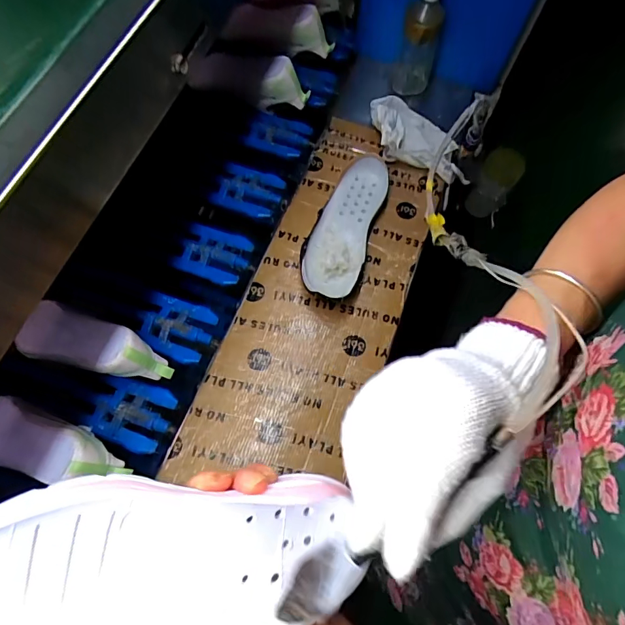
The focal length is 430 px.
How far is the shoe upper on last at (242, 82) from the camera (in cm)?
79.9
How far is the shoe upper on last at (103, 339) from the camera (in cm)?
59.4
